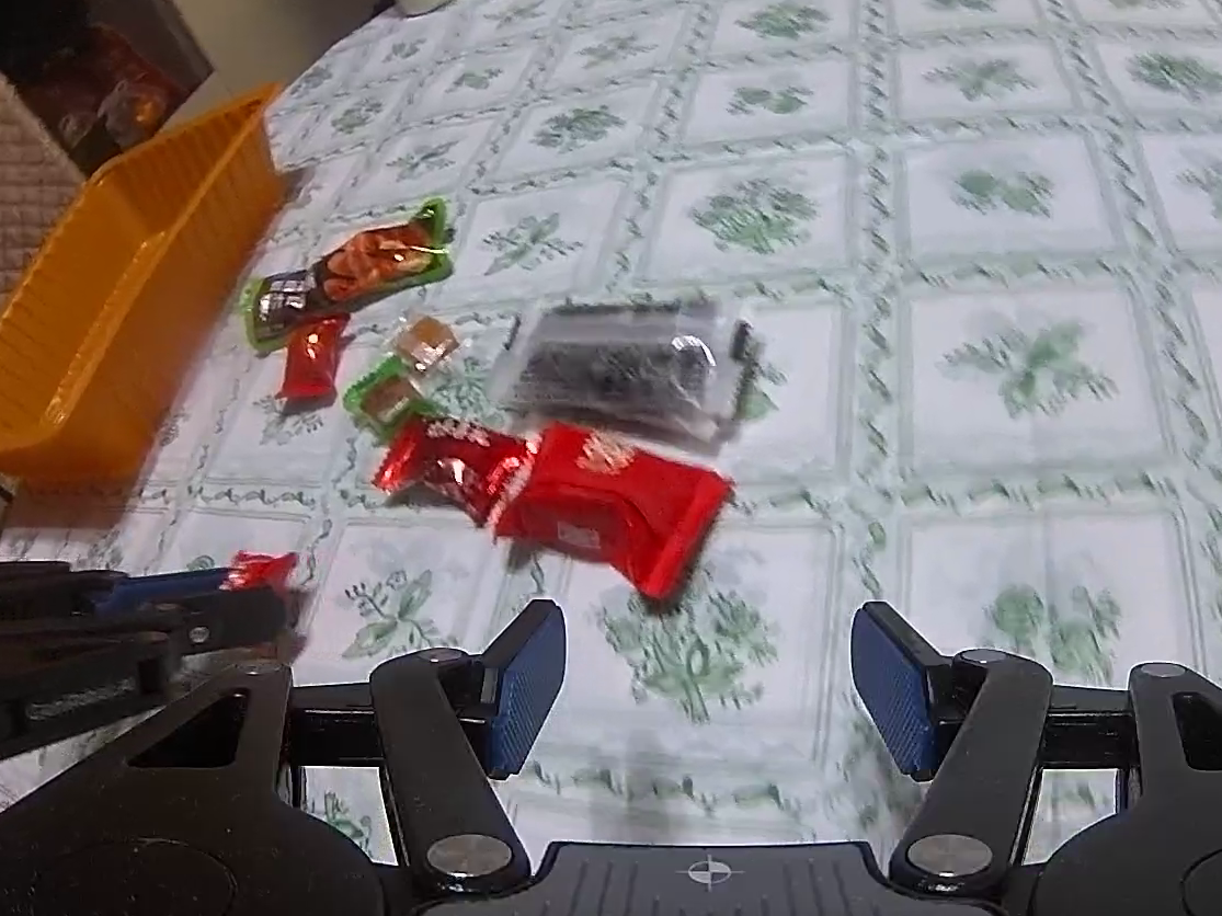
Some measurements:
If the arm adds an item to the left end of the row formed by the dark snack stick packet at (372, 265) and the red snack packet at (628, 507), which one does it go next to, the red snack packet at (628, 507) or the dark snack stick packet at (372, 265)?
(1) the dark snack stick packet
(2) the red snack packet
1

Which side of the dark snack stick packet at (372, 265) would you tap to send it away from the middle of the picture, right or left?
(1) right
(2) left
1

With equal real widths, which would appear wider in the image: the red snack packet at (628, 507) or the dark snack stick packet at (372, 265)?
(1) the red snack packet
(2) the dark snack stick packet
1

Suppose scene points in front of the lens get negative z values. Which object's z is the minimum of the two, the red snack packet at (628, 507) or the dark snack stick packet at (372, 265)?
(1) the dark snack stick packet
(2) the red snack packet
1

